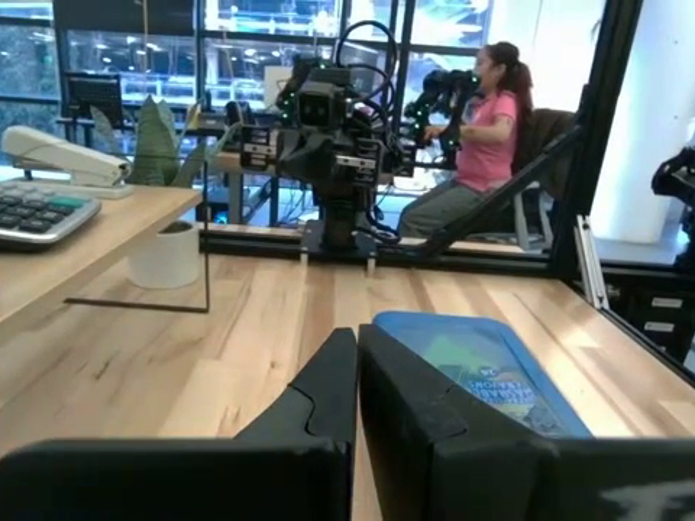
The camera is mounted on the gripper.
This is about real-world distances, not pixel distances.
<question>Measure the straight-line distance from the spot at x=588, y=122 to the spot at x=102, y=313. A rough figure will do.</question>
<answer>~28 in.</answer>
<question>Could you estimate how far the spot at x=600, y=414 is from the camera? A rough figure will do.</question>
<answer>~17 in.</answer>
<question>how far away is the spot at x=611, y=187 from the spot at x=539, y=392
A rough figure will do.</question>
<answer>~151 in.</answer>
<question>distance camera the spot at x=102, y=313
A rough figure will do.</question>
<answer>~21 in.</answer>
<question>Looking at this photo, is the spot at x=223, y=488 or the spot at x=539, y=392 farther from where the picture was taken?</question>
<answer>The spot at x=539, y=392.</answer>
